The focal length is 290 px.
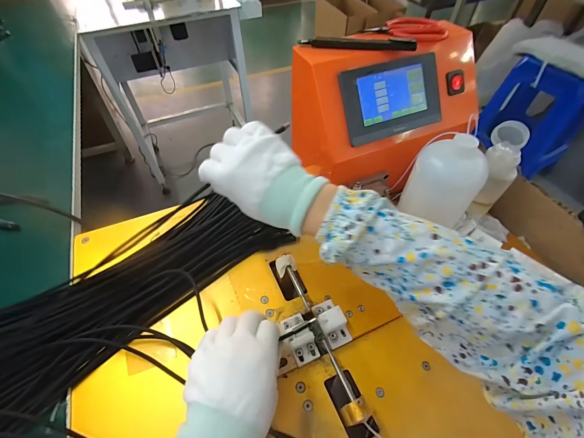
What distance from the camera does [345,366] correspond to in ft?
1.023

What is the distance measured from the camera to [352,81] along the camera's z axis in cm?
33.3

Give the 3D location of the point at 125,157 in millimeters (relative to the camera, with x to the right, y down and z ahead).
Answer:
(-901, -334, 1568)

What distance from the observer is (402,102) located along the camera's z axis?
36.1cm

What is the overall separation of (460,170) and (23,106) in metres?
1.083

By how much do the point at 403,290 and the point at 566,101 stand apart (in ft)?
4.904

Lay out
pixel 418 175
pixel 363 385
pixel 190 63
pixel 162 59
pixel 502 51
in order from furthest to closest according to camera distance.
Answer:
pixel 502 51 > pixel 190 63 > pixel 162 59 > pixel 418 175 > pixel 363 385

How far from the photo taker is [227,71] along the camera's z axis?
1533mm

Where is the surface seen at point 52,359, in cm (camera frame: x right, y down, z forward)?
(-24.2, 14.2, 29.3)

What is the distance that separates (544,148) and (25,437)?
1.835m

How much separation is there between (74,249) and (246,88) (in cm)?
105.3

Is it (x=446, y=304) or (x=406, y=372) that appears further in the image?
(x=406, y=372)

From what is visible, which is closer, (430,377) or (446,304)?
(446,304)

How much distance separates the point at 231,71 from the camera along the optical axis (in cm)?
152.2

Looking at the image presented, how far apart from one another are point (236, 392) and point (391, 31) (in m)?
0.432

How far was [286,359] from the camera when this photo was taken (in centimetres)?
30.6

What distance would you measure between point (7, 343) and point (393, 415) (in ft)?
1.273

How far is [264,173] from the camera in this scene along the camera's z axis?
0.840 ft

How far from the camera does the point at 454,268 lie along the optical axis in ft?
0.711

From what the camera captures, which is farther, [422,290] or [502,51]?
[502,51]

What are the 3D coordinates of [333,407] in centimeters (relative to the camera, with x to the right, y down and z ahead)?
(4.1, 18.7, 28.7)

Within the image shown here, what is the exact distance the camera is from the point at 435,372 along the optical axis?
308mm

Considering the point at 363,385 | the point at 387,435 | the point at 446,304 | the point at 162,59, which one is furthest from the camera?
the point at 162,59
